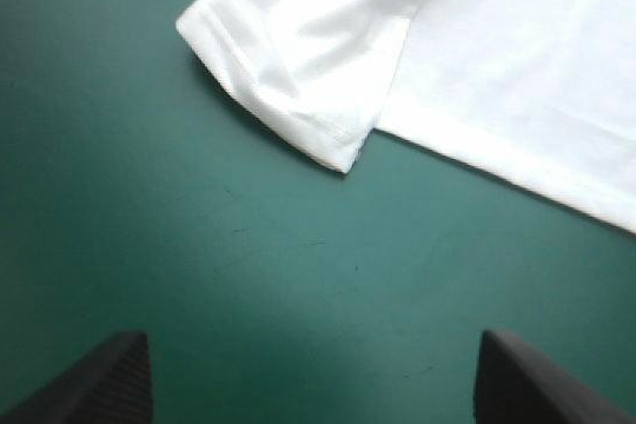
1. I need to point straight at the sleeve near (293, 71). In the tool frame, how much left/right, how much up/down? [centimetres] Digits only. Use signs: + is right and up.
[-1.0, 3.4]
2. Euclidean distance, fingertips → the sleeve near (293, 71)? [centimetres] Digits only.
23.0
